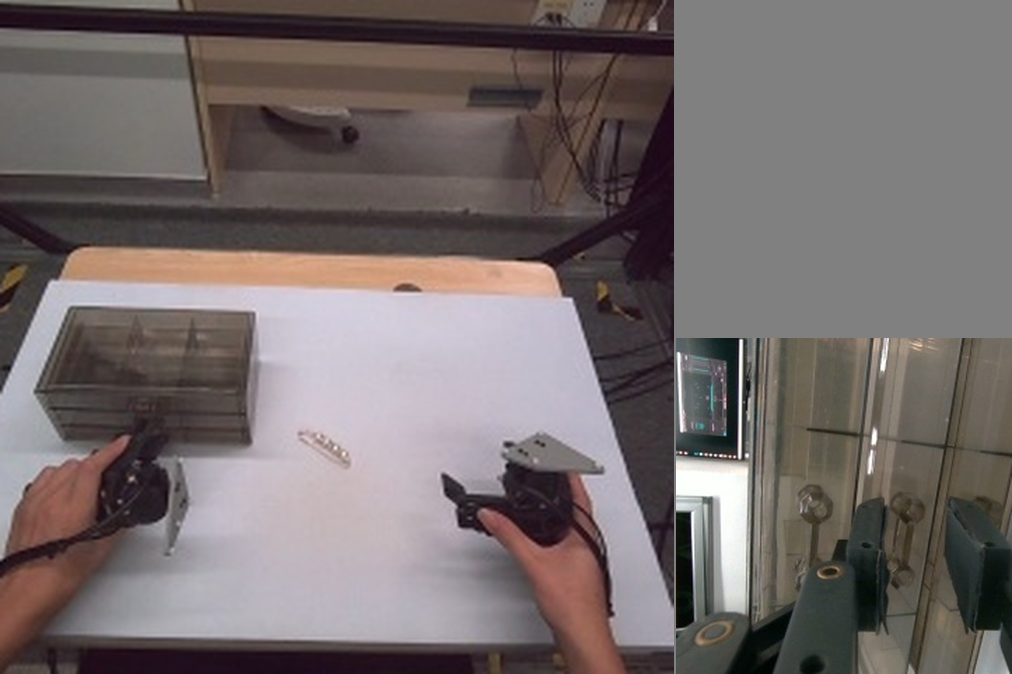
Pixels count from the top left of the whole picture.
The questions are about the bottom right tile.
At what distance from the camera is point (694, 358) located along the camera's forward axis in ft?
4.784

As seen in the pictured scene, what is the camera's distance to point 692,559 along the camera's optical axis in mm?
1276

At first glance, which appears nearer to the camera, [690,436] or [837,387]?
[837,387]

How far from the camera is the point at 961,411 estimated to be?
0.107 m

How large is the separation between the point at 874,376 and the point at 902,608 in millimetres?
80

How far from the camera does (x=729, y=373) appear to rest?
4.875 ft

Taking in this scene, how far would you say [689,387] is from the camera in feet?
4.860

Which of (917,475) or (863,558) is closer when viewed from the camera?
(863,558)

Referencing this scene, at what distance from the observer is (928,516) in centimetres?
10.0

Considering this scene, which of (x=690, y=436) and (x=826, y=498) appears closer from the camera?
(x=826, y=498)

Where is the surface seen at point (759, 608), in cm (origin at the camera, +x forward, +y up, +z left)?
(9.2, -3.0, 2.4)

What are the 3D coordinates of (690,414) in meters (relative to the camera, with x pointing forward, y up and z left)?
(1.504, 0.424, 0.699)

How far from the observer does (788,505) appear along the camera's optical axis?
0.320 ft

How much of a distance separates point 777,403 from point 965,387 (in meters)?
0.066

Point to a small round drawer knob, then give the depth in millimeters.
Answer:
(907, 506), 100 millimeters

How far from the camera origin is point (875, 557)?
71 millimetres

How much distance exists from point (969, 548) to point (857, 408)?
5.3 centimetres
